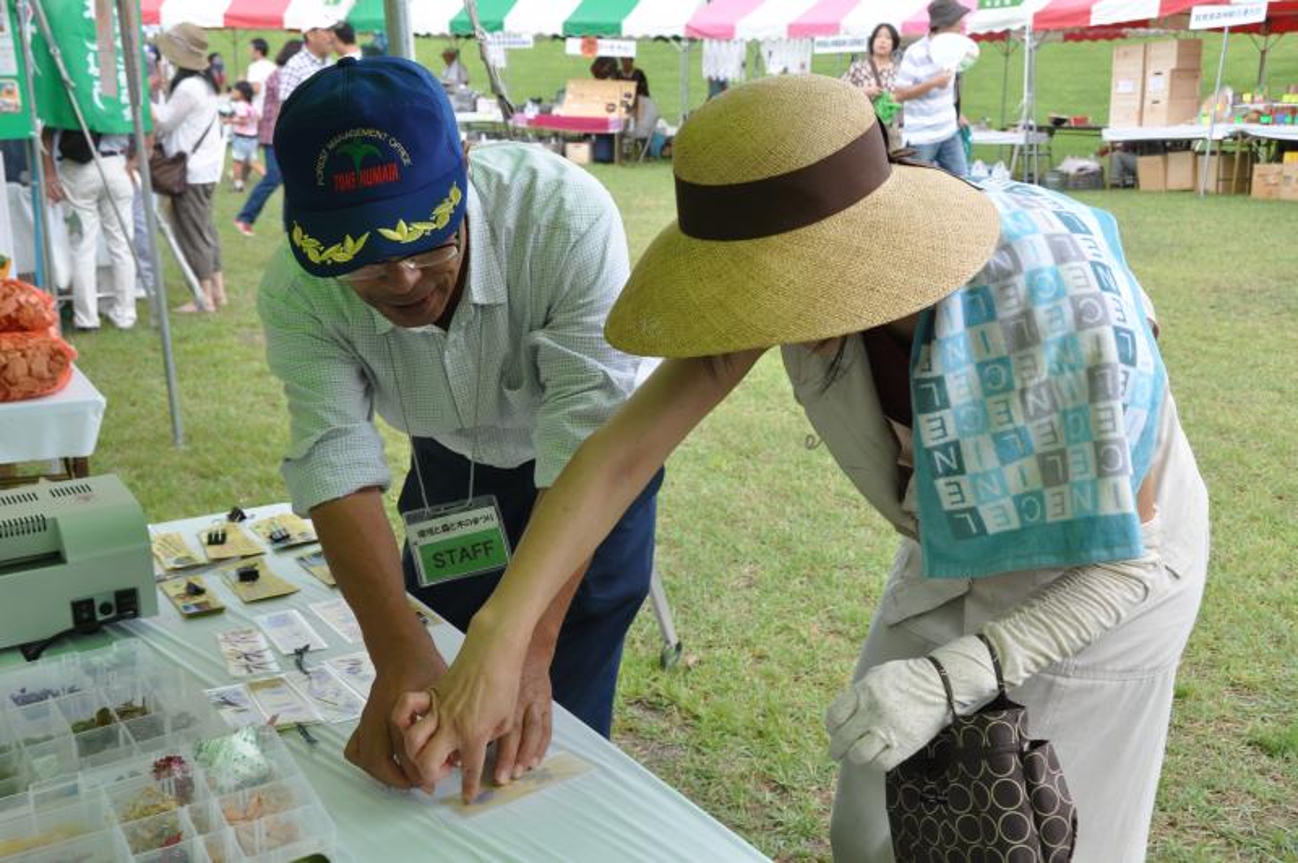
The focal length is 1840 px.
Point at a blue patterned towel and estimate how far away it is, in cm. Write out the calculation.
Position in the image: (1034, 399)
Opposite edges: (1008, 571), (1060, 195)
Apparent size = √((1060 - 1008)² + (571 - 195)²) = 380 px
Real size ≈ 37.3 cm
Depth = focal length × real size / apparent size = 1840 × 37.3 / 380 = 180.6 cm
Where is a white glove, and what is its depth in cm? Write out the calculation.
Position in the image: (967, 662)
Opposite edges: (831, 747), (1162, 565)
Apparent size = √((1162 - 831)² + (747 - 565)²) = 378 px
Real size ≈ 37.3 cm
Depth = focal length × real size / apparent size = 1840 × 37.3 / 378 = 181.6 cm
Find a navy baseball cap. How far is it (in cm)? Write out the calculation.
Position in the image: (369, 164)
Opposite edges: (349, 271), (386, 57)
Apparent size = √((386 - 349)² + (271 - 57)²) = 217 px
Real size ≈ 23.0 cm
Depth = focal length × real size / apparent size = 1840 × 23.0 / 217 = 195.0 cm
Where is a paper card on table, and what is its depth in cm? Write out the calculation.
Position in the image: (520, 785)
Opposite edges: (451, 808), (588, 763)
Apparent size = √((588 - 451)² + (808 - 763)²) = 144 px
Real size ≈ 15.5 cm
Depth = focal length × real size / apparent size = 1840 × 15.5 / 144 = 198.1 cm
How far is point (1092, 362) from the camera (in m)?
1.756
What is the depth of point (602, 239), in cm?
222.0
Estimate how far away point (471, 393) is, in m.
2.290
